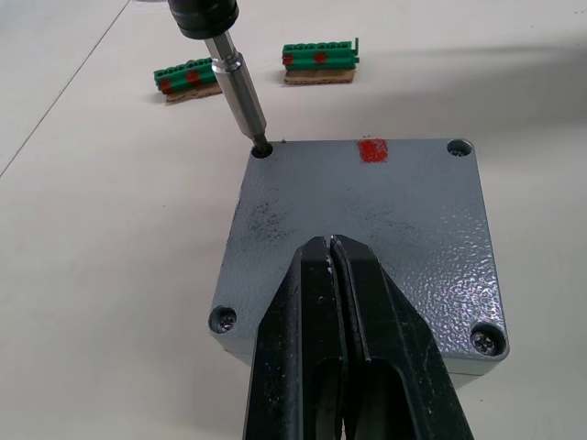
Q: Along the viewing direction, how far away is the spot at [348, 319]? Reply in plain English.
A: In this image, the depth of the spot at [348, 319] is roughly 6.9 cm.
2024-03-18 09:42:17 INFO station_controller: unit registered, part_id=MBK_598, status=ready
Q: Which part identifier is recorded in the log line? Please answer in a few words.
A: MBK_598
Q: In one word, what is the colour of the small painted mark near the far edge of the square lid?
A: Red
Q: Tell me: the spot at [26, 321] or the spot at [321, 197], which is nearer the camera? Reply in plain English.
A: Between the spot at [26, 321] and the spot at [321, 197], the one closer to the camera is the spot at [321, 197].
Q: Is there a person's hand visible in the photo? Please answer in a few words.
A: No, none is visible.
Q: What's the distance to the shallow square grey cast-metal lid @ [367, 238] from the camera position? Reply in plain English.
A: From the look of it, the shallow square grey cast-metal lid @ [367, 238] is 10.5 cm from the camera.
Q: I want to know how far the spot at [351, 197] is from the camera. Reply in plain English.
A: From the look of it, the spot at [351, 197] is 11.4 cm from the camera.
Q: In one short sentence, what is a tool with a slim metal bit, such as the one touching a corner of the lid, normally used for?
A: It is normally used for driving or removing screws.
